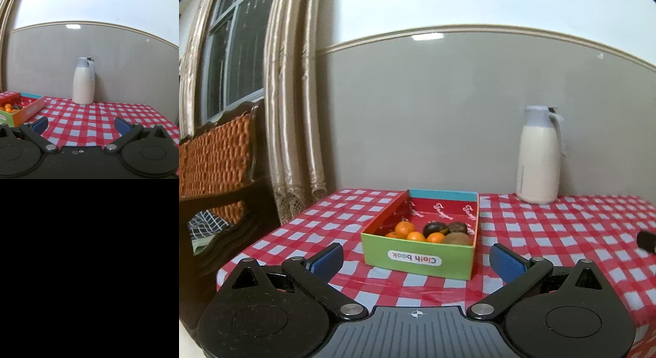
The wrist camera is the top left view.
Q1. Which is farther from the spot the photo was taken from, the box at (15, 110) or the jug at (83, 82)?
A1. the jug

Q2. What's the distance between the box at (15, 110) and the jug at (83, 82) in cm?
A2. 36.3 cm

Q3. Along its longest axis, how long is the jug at (83, 82) in cm?
A3. 26.4 cm

